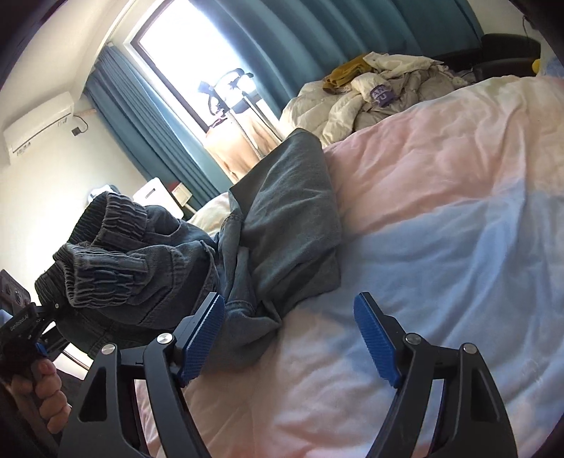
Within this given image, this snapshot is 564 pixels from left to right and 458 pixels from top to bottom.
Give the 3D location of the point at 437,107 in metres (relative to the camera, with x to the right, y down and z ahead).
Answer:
(0.282, -0.243, 0.277)

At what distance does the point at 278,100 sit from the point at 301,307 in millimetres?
1330

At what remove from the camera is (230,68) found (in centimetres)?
113.2

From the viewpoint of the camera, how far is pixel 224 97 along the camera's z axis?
96.3cm

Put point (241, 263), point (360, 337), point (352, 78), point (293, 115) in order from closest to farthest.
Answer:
point (360, 337) → point (241, 263) → point (352, 78) → point (293, 115)

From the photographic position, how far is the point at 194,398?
185 millimetres

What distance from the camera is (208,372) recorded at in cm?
20.9

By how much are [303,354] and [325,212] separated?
15.4cm

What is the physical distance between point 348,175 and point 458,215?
0.192 metres

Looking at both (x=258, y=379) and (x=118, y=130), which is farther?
(x=118, y=130)

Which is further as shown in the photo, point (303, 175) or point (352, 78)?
point (352, 78)

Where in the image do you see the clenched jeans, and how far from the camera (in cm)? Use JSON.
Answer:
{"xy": [275, 226], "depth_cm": 25.6}

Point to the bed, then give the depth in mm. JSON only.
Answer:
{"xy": [441, 211], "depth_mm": 188}

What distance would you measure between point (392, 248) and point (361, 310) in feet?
0.401

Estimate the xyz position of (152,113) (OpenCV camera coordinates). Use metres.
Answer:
(-1.061, -0.967, 1.251)

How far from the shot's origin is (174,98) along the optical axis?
4.391 feet

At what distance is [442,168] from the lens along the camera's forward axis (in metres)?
0.214

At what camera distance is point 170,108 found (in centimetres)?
127.9

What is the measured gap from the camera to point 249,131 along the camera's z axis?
1210mm
